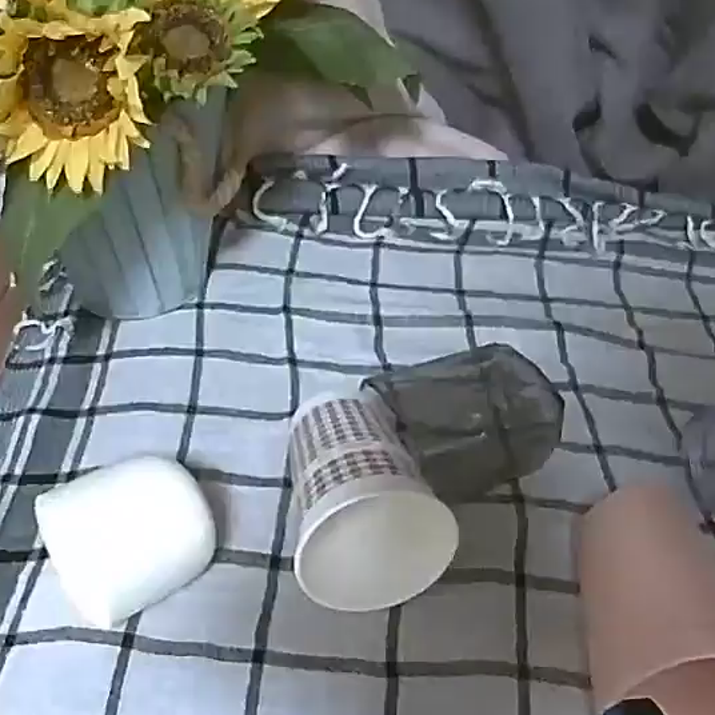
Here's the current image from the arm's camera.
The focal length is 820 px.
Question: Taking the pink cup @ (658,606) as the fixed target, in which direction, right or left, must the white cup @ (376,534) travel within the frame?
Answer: right

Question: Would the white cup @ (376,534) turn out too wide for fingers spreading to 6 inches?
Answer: No

